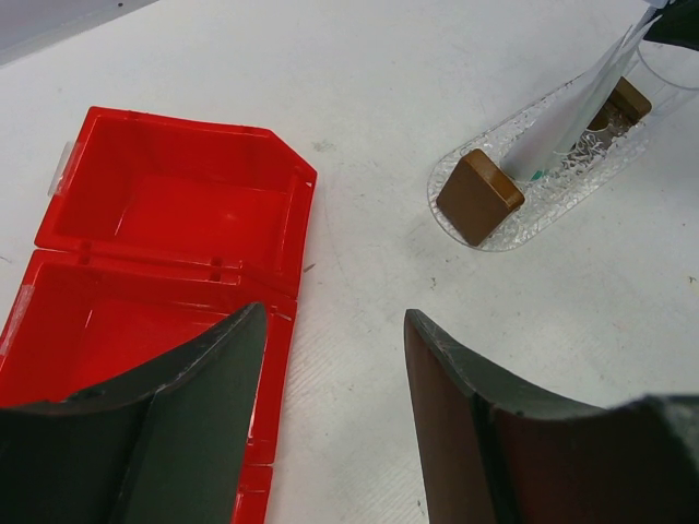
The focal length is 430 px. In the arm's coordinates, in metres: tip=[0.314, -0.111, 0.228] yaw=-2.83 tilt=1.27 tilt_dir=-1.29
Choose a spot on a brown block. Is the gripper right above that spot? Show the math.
Brown block: pixel (478, 195)
Going straight down, the gripper lands at: (316, 386)
Gap right in the image ~ 0.126 m
Gap up in the image ~ 0.146 m
Image right, in the arm's axes = (cos(yaw), sin(yaw)) = (cos(-2.83), sin(-2.83)) = (-0.952, -0.307)
Image up, in the arm's axes = (-sin(yaw), cos(yaw)) = (0.307, -0.952)
Move = gap right * image right + gap up * image up = 0.126 * (-0.952, -0.307) + 0.146 * (0.307, -0.952) = (-0.075, -0.178) m
Target = tip + move = (0.314, -0.111) + (-0.075, -0.178) = (0.239, -0.289) m
Length of the move = sqrt((-0.075)**2 + (-0.178)**2) = 0.193 m
Lined up (within 0.02 m)? 0.193 >= 0.02, so no
